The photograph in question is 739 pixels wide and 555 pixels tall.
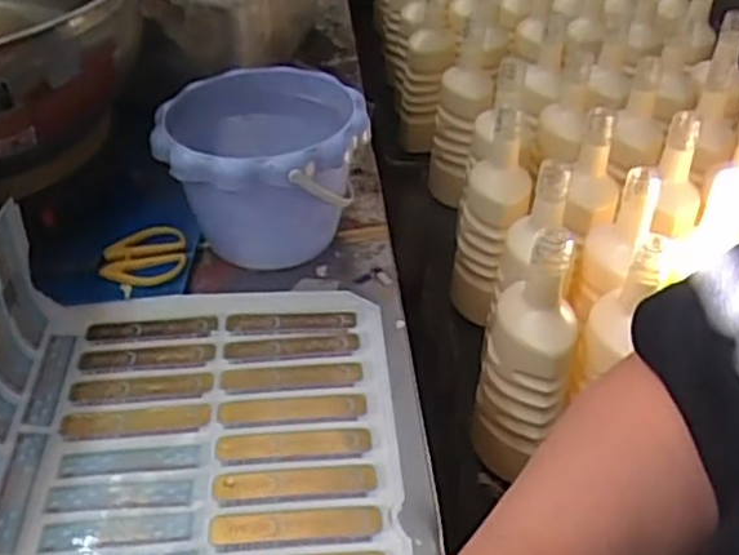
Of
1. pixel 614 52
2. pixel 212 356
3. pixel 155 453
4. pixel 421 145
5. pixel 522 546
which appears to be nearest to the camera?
pixel 522 546

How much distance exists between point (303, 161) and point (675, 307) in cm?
25.8

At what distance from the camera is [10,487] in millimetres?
459

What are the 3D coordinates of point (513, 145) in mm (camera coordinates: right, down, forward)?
(157, -144, 874)

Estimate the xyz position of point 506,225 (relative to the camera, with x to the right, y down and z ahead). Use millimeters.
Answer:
(149, -57, 877)

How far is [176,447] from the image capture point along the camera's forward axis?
1.594ft

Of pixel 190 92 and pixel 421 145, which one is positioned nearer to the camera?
pixel 190 92

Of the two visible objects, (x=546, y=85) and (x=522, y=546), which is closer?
(x=522, y=546)

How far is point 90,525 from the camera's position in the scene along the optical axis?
442 millimetres

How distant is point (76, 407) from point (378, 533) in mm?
216

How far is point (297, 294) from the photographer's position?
23.44 inches

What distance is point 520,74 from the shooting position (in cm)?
101.5

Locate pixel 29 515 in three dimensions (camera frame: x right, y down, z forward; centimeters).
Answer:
(-19.4, 13.5, 44.7)

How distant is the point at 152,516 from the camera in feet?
1.463

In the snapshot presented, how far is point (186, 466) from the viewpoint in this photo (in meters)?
0.472

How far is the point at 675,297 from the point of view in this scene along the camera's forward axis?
392 mm

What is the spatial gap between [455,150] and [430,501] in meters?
0.761

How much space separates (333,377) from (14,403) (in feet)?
0.675

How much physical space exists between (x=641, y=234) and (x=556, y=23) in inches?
19.10

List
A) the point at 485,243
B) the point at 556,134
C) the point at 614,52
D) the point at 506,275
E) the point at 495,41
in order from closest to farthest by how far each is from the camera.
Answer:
the point at 506,275
the point at 485,243
the point at 556,134
the point at 614,52
the point at 495,41

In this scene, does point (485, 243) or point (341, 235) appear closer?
point (341, 235)

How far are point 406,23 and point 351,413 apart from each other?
44.30 inches

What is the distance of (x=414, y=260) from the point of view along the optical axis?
53.83 inches
